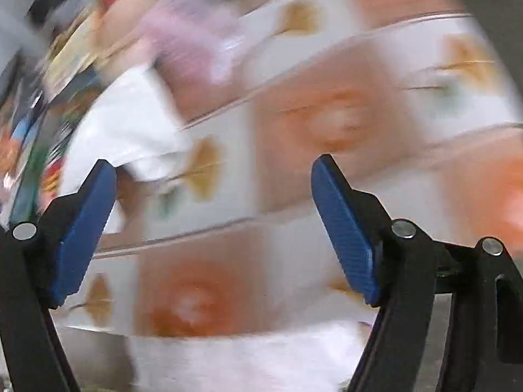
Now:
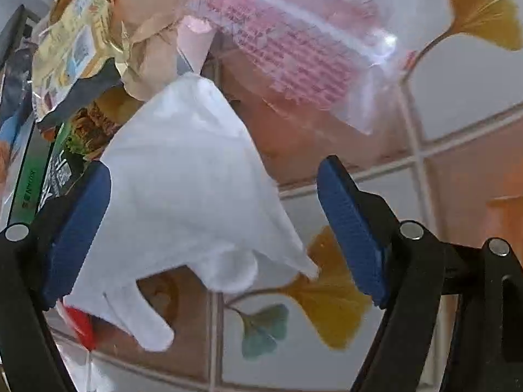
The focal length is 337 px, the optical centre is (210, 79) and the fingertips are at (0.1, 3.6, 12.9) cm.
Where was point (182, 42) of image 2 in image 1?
[134, 55]
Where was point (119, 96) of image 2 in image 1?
[97, 86]
